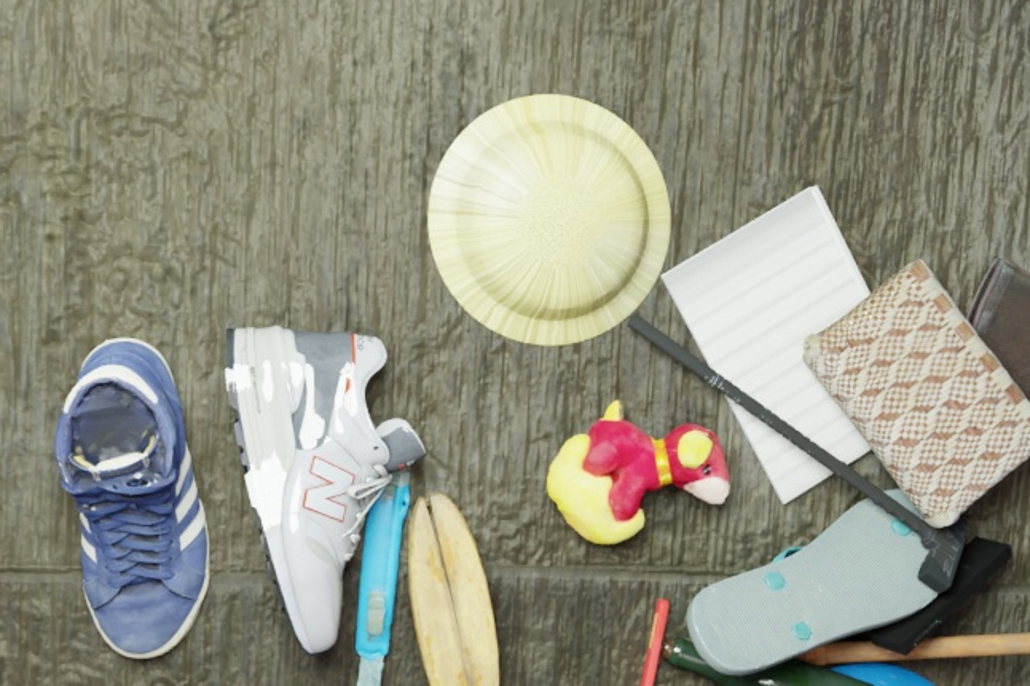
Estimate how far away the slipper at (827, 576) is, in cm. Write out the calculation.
Edges: (702, 657), (919, 537)
Real size across the line of sight ≈ 19.5 cm
Size in the image = √((919 - 702)² + (657 - 537)²) = 248 px
Focal length ≈ 1460 px
Depth = focal length · real size / size in the image = 1460 · 19.5 / 248 = 114.8 cm
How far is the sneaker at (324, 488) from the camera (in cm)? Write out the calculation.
Edges: (231, 329), (335, 642)
Real size across the line of sight ≈ 23.5 cm
Size in the image = √((335 - 231)² + (642 - 329)²) = 330 px
Depth = focal length · real size / size in the image = 1460 · 23.5 / 330 = 104.0 cm
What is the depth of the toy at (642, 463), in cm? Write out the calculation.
Edges: (546, 474), (729, 474)
Real size across the line of sight ≈ 14.0 cm
Size in the image = 729 - 546 = 183 px
Depth = focal length · real size / size in the image = 1460 · 14.0 / 183 = 111.7 cm
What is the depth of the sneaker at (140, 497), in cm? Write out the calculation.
Edges: (100, 344), (165, 654)
Real size across the line of sight ≈ 21.6 cm
Size in the image = √((165 - 100)² + (654 - 344)²) = 317 px
Depth = focal length · real size / size in the image = 1460 · 21.6 / 317 = 99.5 cm
